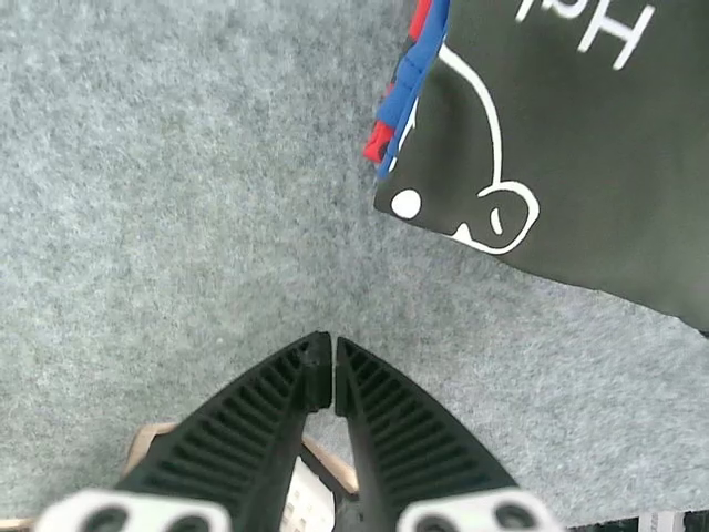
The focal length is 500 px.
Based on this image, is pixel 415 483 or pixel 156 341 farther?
pixel 156 341

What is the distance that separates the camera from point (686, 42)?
5.98 inches

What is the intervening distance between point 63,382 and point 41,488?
69 mm

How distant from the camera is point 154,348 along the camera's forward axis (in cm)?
24.3

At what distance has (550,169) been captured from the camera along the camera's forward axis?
16.9cm

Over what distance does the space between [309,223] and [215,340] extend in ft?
0.246

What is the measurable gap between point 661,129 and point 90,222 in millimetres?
228

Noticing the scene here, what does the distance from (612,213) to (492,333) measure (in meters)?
0.092

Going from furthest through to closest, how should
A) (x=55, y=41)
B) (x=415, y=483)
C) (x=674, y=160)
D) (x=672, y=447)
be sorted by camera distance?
1. (x=672, y=447)
2. (x=55, y=41)
3. (x=674, y=160)
4. (x=415, y=483)

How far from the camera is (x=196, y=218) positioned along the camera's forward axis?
0.735ft

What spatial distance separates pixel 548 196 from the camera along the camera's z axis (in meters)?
0.173

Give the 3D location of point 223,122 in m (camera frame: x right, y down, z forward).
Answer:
(-0.060, -0.061, 0.211)

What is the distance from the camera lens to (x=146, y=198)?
8.68 inches

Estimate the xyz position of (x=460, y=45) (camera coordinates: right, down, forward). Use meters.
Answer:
(0.029, -0.067, 0.153)

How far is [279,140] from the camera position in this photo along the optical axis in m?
0.214

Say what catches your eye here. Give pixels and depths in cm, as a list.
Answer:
- dark shirt (597, 144): 16.6 cm

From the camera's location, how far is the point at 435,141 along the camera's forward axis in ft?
0.549

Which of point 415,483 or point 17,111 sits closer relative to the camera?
point 415,483
